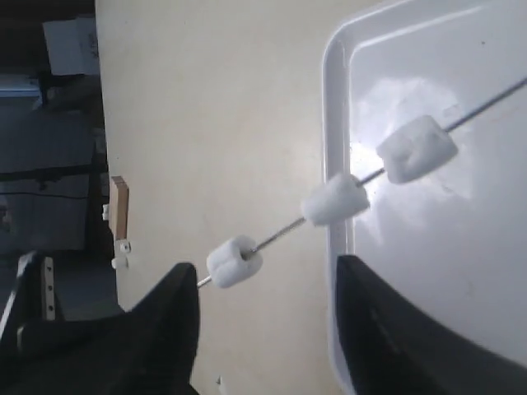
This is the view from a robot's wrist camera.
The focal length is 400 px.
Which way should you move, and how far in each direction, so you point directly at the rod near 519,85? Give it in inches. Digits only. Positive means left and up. -4.5, +1.9
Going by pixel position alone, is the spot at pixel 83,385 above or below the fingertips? below
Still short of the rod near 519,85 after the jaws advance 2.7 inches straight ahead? yes
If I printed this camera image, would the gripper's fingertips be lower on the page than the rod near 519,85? yes
